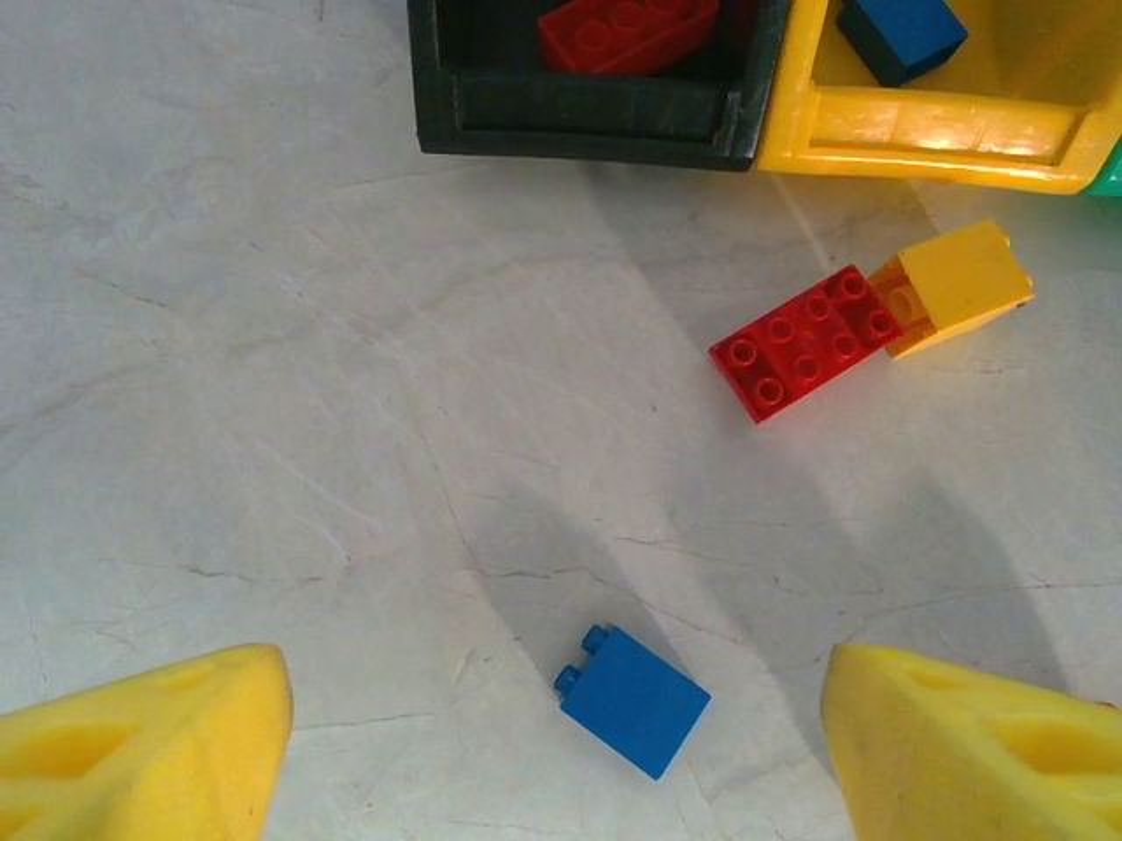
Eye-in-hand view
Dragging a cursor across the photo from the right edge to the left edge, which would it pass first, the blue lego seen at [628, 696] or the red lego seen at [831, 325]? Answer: the red lego
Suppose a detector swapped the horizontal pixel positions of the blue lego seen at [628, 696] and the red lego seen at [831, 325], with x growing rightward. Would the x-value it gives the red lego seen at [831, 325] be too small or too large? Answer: too small
